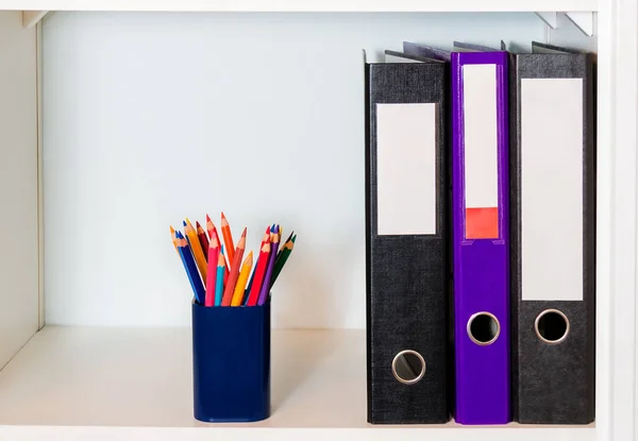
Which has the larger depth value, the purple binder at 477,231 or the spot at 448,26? the spot at 448,26
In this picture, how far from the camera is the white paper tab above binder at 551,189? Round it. Estimated at 4 feet.
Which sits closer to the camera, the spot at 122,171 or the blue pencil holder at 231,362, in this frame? The blue pencil holder at 231,362 is nearer the lens.
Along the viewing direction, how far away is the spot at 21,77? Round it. That's 4 feet.
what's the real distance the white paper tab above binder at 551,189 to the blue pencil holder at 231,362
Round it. Roughly 1 foot in a straight line.
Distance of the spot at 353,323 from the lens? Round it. It's roughly 5 feet from the lens.
